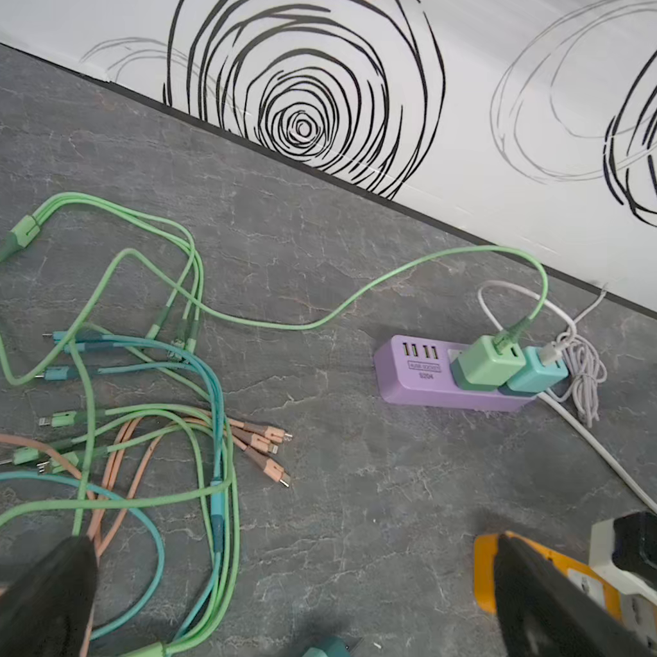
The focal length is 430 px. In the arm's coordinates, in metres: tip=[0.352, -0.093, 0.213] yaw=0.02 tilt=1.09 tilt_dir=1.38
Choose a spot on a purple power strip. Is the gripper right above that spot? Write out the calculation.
Purple power strip: pixel (412, 360)
Going straight down, the gripper lands at: (158, 596)
Gap right in the image ~ 0.187 m
Gap up in the image ~ 0.165 m
Image right, in the arm's axes = (cos(yaw), sin(yaw)) = (cos(0.02), sin(0.02)) = (1.000, 0.020)
Image up, in the arm's axes = (-sin(yaw), cos(yaw)) = (-0.020, 1.000)
Move = gap right * image right + gap up * image up = 0.187 * (1.000, 0.020) + 0.165 * (-0.020, 1.000) = (0.184, 0.169) m
Goal = tip + move = (0.352, -0.093) + (0.184, 0.169) = (0.536, 0.076) m
Distance to move = sqrt(0.184**2 + 0.169**2) = 0.250 m
Lined up (within 0.02 m)? 0.250 >= 0.02, so no
